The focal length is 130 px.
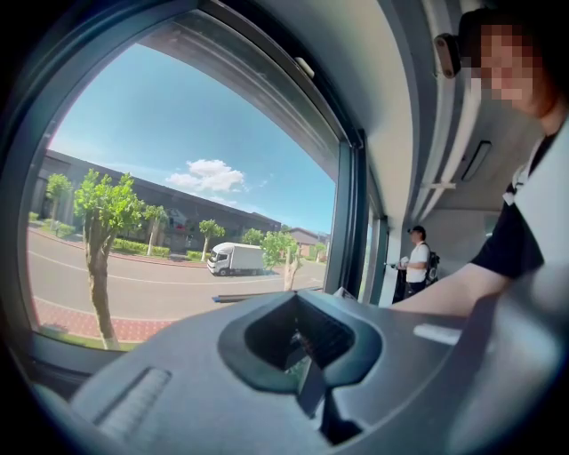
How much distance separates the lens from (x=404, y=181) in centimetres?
88.5

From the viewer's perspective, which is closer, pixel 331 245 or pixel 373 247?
pixel 331 245

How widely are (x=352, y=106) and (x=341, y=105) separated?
0.488 feet

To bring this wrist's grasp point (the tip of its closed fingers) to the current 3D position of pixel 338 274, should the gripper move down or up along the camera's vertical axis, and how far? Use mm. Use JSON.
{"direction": "down", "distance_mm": 128}

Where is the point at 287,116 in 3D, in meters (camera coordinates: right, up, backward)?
(-0.013, 0.427, -0.446)

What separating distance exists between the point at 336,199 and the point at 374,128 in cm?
44.9

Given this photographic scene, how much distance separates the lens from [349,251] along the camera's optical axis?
1.496ft

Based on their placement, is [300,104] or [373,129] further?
[373,129]

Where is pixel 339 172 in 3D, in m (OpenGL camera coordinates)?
(0.210, 0.227, -0.546)

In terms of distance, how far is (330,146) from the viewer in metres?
0.576

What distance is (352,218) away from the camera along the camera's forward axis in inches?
18.86

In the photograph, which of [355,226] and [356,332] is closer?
[356,332]

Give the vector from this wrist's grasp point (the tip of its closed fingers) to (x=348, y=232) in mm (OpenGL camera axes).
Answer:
(206, 25, -363)

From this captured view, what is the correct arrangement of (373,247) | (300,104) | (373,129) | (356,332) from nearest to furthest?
(356,332), (300,104), (373,129), (373,247)

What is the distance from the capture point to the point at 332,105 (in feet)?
1.171

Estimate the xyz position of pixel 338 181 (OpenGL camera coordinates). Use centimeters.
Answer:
(20.2, 18.4, -54.1)

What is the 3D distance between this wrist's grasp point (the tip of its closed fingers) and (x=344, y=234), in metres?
0.418

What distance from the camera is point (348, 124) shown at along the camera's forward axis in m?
0.433

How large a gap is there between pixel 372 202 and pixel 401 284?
2.404 m

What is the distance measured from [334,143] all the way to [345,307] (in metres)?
0.697

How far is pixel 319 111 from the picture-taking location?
1.453 ft

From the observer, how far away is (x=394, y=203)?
136.0 centimetres

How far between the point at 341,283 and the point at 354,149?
1.863ft

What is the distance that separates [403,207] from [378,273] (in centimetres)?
116.4

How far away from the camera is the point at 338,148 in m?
0.579

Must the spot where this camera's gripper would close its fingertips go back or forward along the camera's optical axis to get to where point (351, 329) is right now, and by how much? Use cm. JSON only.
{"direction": "back", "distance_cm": 5.9}

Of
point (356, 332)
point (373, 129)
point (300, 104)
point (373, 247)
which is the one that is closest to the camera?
point (356, 332)
